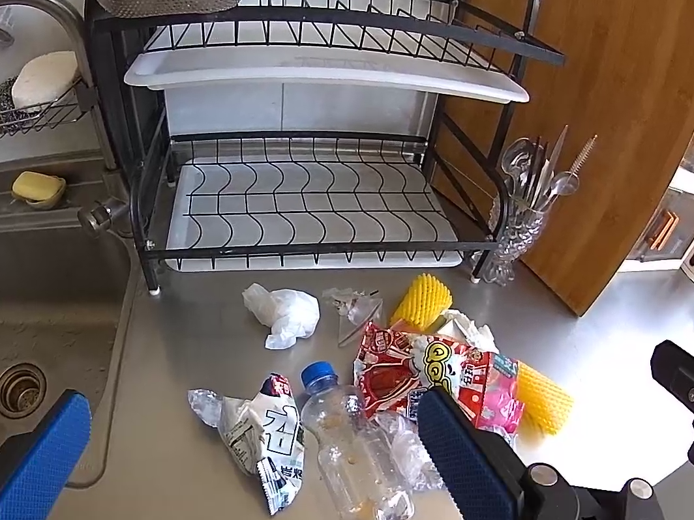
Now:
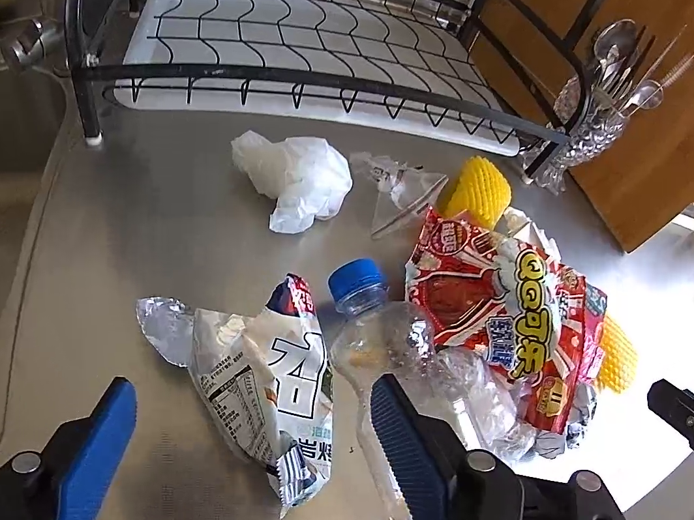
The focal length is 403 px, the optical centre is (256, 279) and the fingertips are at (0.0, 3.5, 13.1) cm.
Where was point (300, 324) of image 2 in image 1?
[280, 401]
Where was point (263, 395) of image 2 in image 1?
[260, 442]
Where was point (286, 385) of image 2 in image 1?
[275, 436]
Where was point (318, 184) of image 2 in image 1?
[292, 318]
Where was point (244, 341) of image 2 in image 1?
[249, 412]
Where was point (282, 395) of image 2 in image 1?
[272, 442]
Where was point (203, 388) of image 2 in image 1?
[227, 440]
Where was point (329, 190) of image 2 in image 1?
[300, 322]
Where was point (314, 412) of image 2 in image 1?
[292, 452]
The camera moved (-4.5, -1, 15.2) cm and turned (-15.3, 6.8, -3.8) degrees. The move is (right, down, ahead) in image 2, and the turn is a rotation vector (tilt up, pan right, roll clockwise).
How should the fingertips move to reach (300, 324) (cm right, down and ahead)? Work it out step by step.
Match in image 1: (280, 401)
Lens distortion: small
With the camera's turn undone = (280, 401) rotated by (15.3, -6.8, 3.8) degrees = (228, 290)
Parallax in x = 228 - 300 = -72 px
Pixels from centre = 228 - 256 = -28 px
Depth = (focal length * move right - pixels from centre * move ahead) / parallax = (403 * (-4.5) - (-28) * 15.2) / (-72) = (-1813.5 - (-425.6)) / (-72) = -1387.9 / (-72) = 19.3 cm
Right of the camera = (x - centre x) * depth / focal length = (300 - 256) * 19.3 / 403 = 2.1 cm
Down from the camera = (y - centre y) * depth / focal length = (324 - 279) * 19.3 / 403 = 2.2 cm
Offset = (right, down, depth) - fingertips = (2.1, 2.2, 19.3) - (0.0, 3.5, 13.1) = (2.1, -1.3, 6.2) cm
If I closed now, would that point be between the fingertips? no
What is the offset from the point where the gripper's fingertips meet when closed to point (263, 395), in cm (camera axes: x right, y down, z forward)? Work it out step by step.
Match in image 1: (260, 442)
Lens distortion: too large to triangulate
Depth: about 17.6 cm
Right of the camera = (x - centre x) * depth / focal length = (263 - 256) * 17.6 / 403 = 0.3 cm
Down from the camera = (y - centre y) * depth / focal length = (395 - 279) * 17.6 / 403 = 5.1 cm
Offset = (right, down, depth) - fingertips = (0.3, 5.1, 17.6) - (0.0, 3.5, 13.1) = (0.3, 1.6, 4.5) cm
If I closed now, would that point be between the fingertips? no
